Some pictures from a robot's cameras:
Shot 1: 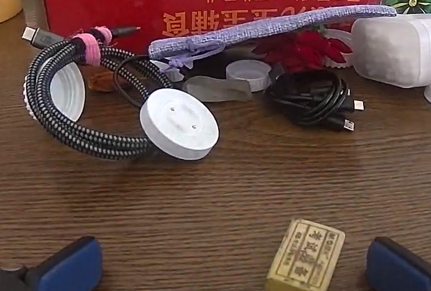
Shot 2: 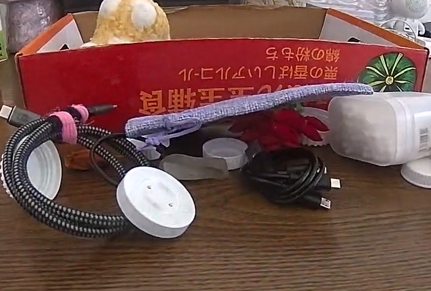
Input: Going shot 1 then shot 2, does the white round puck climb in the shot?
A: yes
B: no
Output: B
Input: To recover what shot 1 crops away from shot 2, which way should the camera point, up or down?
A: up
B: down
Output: A
